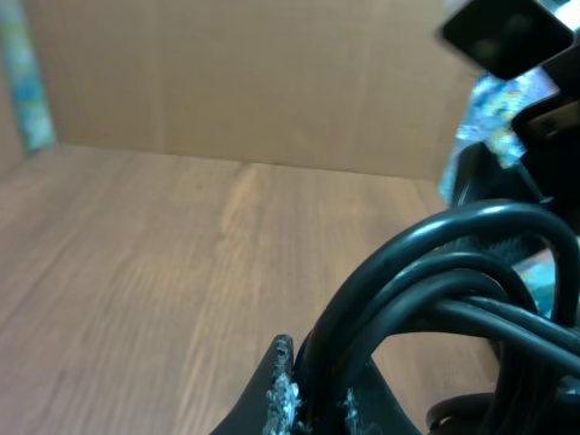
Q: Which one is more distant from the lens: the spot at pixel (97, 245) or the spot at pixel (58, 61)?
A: spot at pixel (58, 61)
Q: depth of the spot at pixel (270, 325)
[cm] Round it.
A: 48
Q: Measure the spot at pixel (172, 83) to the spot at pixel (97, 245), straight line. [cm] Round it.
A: 34
